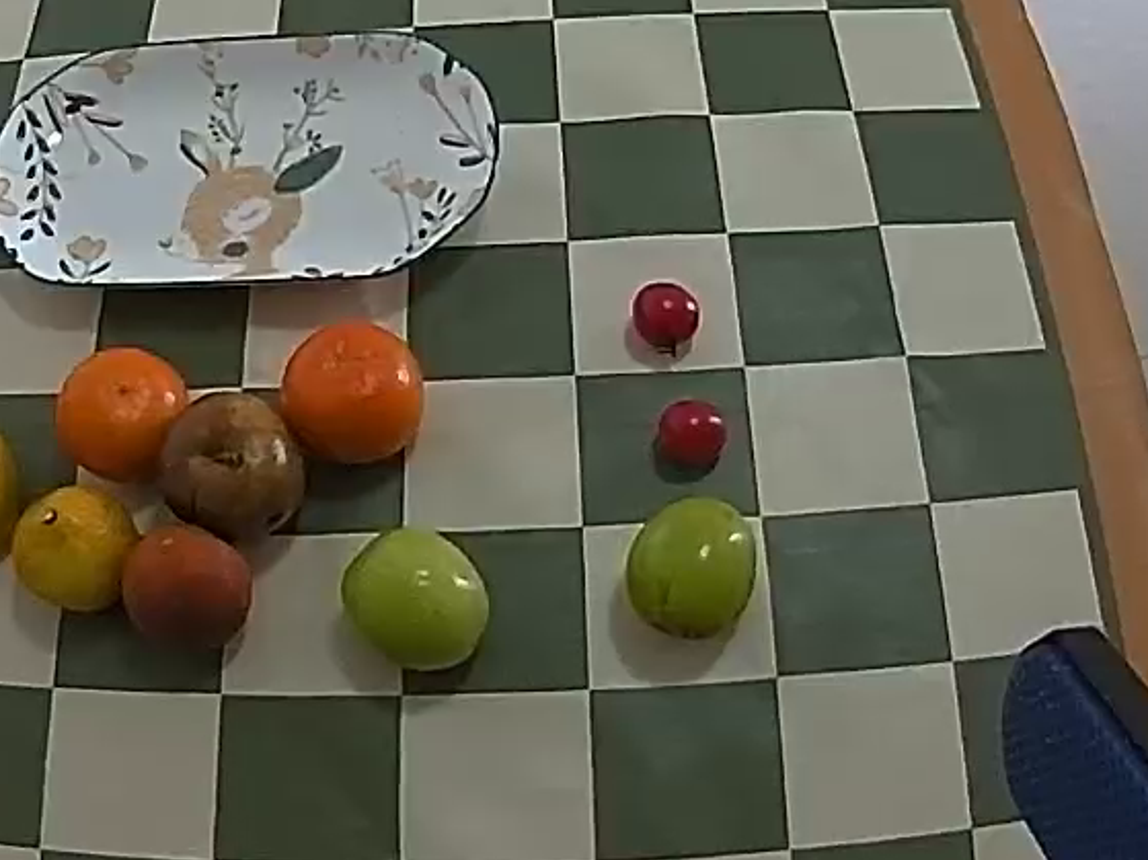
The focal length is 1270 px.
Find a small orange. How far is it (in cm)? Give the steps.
Pixel: (354, 395)
Edges: (280, 392), (424, 392)
Span in pixels = 424 - 280 = 144 px
Actual span: about 6.3 cm
Distance = focal length * actual span / span in pixels = 1270 * 6.3 / 144 = 55.6 cm
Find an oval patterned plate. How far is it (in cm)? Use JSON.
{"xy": [204, 163], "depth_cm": 66.5}
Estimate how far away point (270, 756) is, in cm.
50.6
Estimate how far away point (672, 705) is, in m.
0.505
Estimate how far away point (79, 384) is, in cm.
55.7
